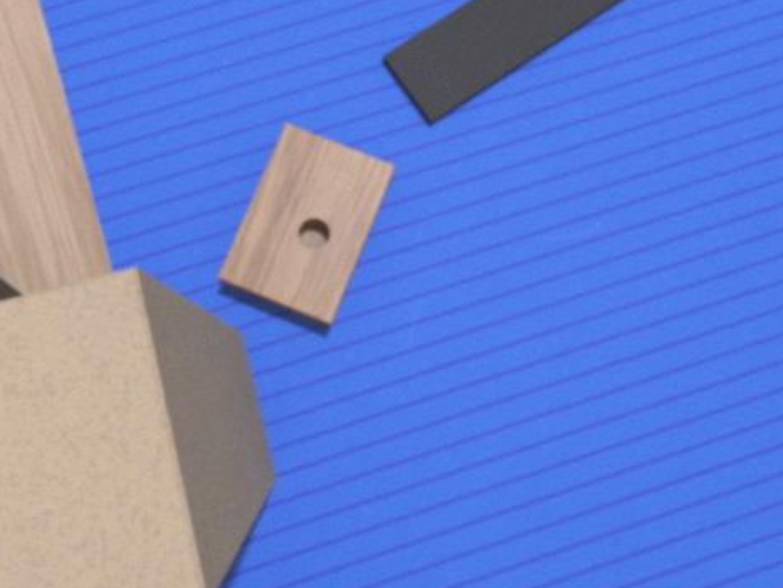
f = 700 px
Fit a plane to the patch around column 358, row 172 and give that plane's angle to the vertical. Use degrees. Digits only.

90

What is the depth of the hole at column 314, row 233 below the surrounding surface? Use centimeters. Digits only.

1.1

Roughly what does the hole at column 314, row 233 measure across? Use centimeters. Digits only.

1.2

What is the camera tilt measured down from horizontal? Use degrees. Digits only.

81

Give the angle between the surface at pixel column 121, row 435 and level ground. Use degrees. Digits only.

0

